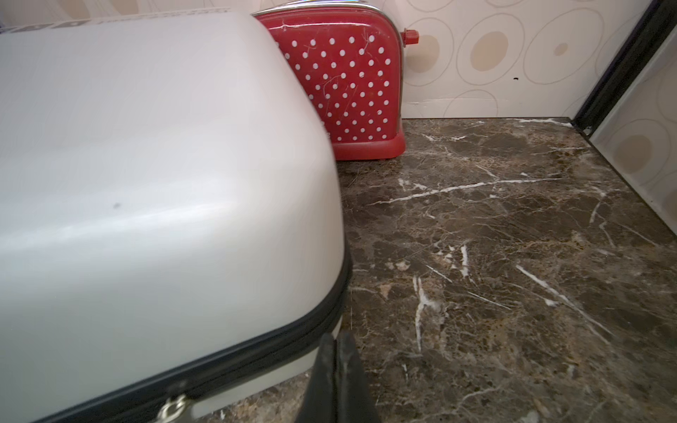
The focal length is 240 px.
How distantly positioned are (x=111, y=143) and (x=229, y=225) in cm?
5.0

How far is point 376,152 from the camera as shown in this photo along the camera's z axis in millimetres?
374

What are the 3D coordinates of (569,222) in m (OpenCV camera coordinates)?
(0.289, 0.015, 0.295)

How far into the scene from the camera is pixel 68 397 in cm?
8.6

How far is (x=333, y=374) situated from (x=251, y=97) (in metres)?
0.098

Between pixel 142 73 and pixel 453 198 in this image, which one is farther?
pixel 453 198

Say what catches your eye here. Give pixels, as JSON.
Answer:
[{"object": "zippers", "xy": [220, 363]}]

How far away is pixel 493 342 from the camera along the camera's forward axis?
22.1 cm

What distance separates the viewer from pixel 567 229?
288 millimetres

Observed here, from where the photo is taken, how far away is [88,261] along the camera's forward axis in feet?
0.212

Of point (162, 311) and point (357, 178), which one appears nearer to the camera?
point (162, 311)

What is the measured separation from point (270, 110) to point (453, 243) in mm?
270

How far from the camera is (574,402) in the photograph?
0.623 ft

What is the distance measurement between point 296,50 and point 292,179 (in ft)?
0.955

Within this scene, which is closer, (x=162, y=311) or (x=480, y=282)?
(x=162, y=311)

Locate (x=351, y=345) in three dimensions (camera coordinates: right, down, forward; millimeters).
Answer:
(5, 45, 84)

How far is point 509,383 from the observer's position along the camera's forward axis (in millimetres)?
201

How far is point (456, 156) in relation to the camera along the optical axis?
0.393 m
